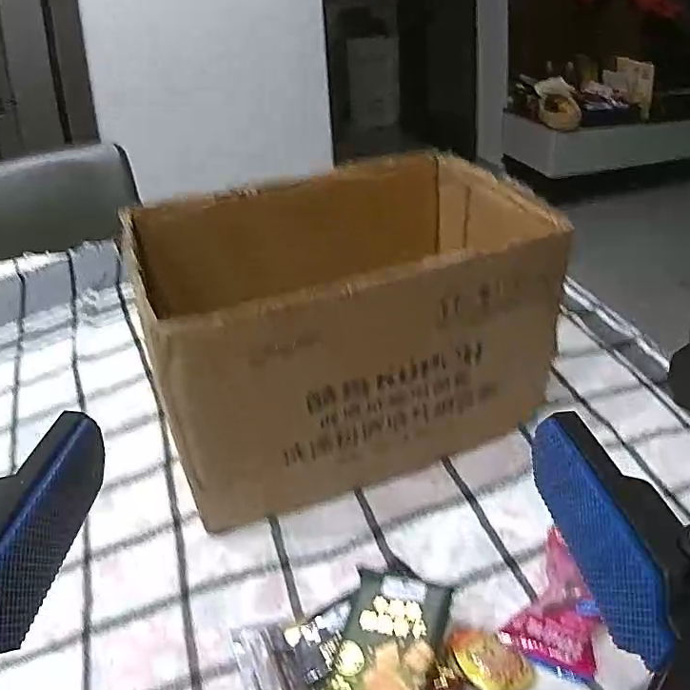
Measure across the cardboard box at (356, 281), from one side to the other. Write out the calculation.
Physical size ~ 20.4 cm
Edge pixels: (330, 173), (404, 472)
Size in the image = sqrt((404 - 330)**2 + (472 - 173)**2) = 308 px
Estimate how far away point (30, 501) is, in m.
0.08
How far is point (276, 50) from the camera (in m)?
1.40
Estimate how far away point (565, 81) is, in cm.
242.9
